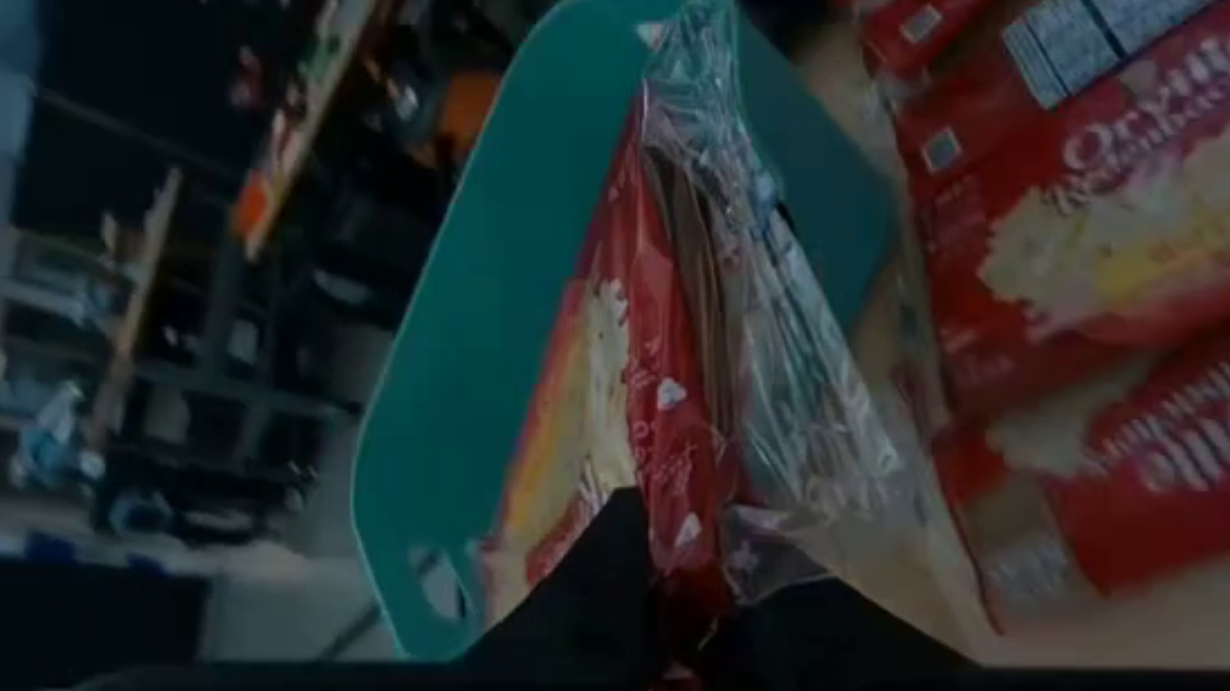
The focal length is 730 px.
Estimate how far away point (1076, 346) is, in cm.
20.9
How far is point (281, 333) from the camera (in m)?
3.418
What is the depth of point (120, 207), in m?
3.488
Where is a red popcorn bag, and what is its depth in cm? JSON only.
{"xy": [1154, 472], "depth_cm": 18.7}
